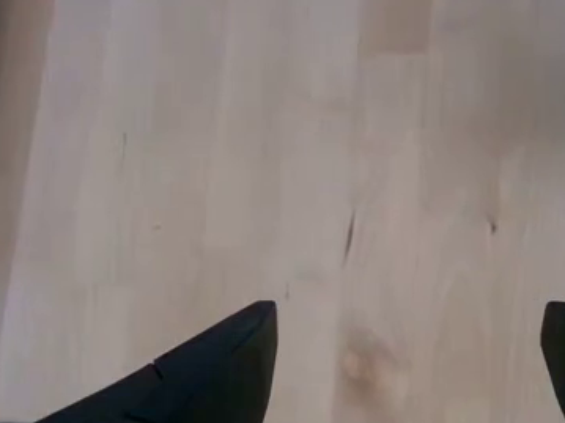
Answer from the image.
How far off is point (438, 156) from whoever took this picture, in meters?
I'd say 0.311 meters.
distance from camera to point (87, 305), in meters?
The camera is 0.363 meters from point (87, 305).
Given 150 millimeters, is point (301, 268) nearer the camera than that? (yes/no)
No
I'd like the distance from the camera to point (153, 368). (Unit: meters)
I'd estimate 0.077 meters.
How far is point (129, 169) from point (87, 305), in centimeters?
Roughly 9.7 centimeters in a straight line.
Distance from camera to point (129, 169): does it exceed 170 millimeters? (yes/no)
Yes
